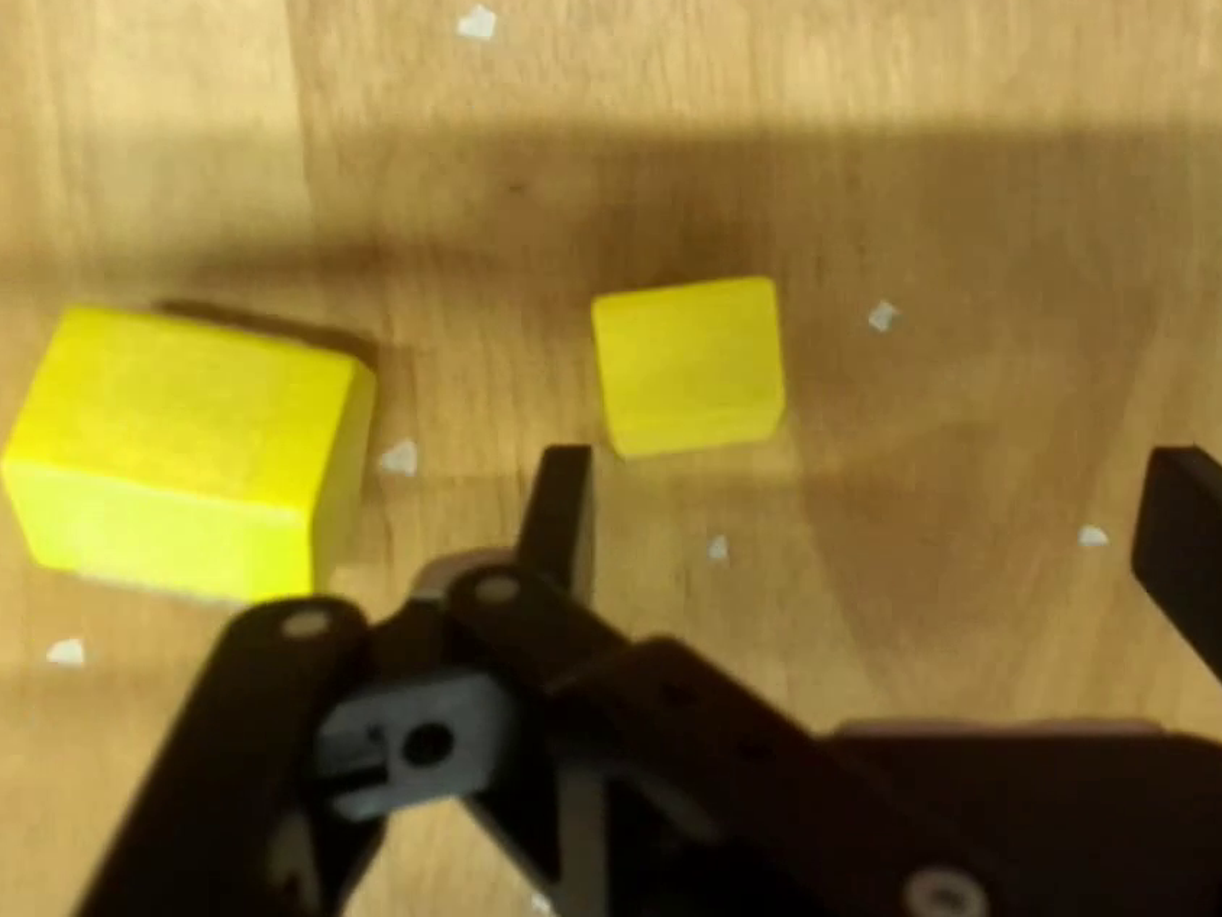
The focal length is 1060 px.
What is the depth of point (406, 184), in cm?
17.3
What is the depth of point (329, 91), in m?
0.168
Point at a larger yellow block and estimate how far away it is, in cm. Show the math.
Position in the image: (186, 454)
Endpoints: (157, 590), (211, 321)
Size in the image = sqrt((211 - 157)**2 + (590 - 321)**2) = 274 px
Real size ~ 4.1 cm
Depth = focal length * real size / size in the image = 1060 * 4.1 / 274 = 15.9 cm
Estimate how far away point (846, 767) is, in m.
0.081
